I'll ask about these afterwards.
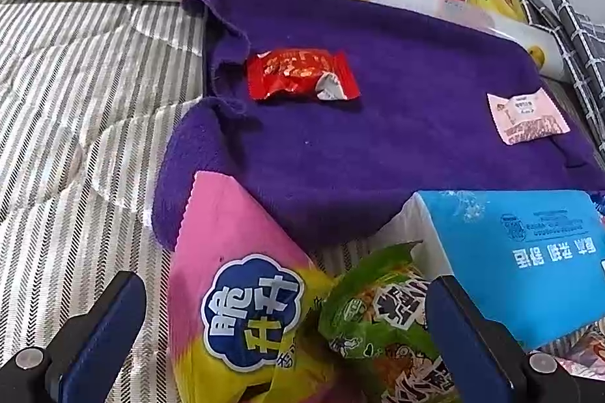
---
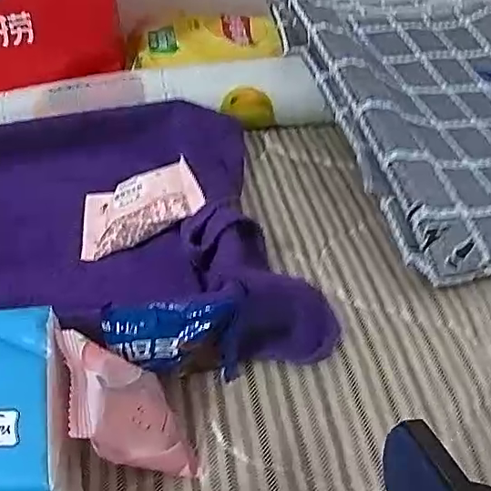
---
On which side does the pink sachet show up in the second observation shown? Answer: Left
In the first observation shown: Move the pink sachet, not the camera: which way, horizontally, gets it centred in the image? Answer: Left
